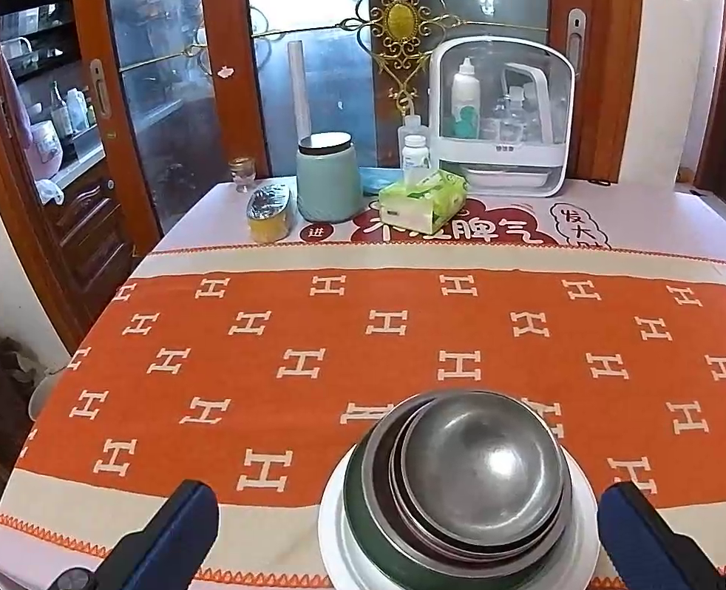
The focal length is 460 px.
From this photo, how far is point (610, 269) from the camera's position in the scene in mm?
616

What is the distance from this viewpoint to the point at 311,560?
1.038 ft

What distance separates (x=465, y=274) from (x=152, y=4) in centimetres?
92.7

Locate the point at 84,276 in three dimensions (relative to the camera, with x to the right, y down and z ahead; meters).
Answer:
(-1.026, -0.099, 1.455)

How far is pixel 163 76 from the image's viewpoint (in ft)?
3.002

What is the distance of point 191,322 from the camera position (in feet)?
1.918

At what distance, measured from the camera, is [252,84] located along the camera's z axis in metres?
0.881

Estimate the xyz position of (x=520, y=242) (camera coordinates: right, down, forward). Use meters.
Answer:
(0.245, -0.088, 0.687)

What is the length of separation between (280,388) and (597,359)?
35.9 cm

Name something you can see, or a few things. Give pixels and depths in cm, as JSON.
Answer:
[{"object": "mint canister", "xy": [327, 178], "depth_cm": 72.7}, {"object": "small yellow jar", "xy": [267, 213], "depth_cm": 72.9}, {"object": "orange patterned cloth", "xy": [466, 342], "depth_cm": 51.0}, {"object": "white dispenser box", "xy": [504, 117], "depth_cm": 76.7}, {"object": "dark green bowl", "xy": [406, 562], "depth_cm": 25.1}, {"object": "tissue pack", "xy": [423, 200], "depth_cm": 69.2}]

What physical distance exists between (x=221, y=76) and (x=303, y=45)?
0.183m

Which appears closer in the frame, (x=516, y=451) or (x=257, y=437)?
(x=516, y=451)

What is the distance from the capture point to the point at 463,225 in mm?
743

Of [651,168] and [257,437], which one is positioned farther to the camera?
[651,168]

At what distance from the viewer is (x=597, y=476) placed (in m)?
0.349

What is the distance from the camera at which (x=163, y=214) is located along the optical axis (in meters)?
1.131

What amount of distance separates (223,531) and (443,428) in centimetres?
21.5

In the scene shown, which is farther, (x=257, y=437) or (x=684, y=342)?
(x=684, y=342)
